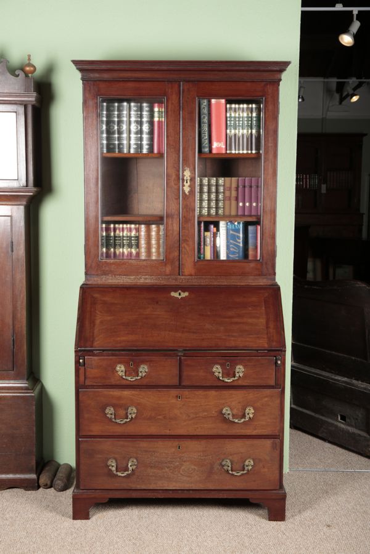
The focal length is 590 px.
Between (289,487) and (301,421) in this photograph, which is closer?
(289,487)

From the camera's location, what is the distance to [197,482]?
2.78 meters

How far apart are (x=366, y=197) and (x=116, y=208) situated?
6.52 meters

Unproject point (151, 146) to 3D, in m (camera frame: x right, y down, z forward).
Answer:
(-0.16, -0.62, 2.79)

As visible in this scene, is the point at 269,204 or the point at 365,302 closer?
the point at 269,204

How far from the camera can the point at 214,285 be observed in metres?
2.81

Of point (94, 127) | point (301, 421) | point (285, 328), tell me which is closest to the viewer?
point (94, 127)

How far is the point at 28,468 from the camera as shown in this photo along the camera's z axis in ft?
10.0

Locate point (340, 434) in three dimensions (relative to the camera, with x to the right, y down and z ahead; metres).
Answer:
(0.97, 0.98, 3.67)

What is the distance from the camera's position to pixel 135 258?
2805mm

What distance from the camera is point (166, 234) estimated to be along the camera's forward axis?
2775mm

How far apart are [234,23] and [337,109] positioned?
5908 millimetres

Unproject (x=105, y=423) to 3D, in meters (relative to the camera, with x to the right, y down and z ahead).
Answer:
(-0.37, 0.68, 2.75)

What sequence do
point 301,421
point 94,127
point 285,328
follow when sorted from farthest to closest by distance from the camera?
point 301,421
point 285,328
point 94,127

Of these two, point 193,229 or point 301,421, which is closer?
point 193,229

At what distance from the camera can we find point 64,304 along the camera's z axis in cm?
322

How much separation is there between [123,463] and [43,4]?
7.73 ft

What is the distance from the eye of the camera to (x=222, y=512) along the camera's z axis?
2.86m

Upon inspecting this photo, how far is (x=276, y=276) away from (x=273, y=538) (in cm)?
132

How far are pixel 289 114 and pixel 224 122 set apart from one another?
0.52 metres

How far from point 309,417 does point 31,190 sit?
7.51 feet

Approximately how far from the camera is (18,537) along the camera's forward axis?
2621 millimetres

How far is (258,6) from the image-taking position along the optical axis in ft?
10.0
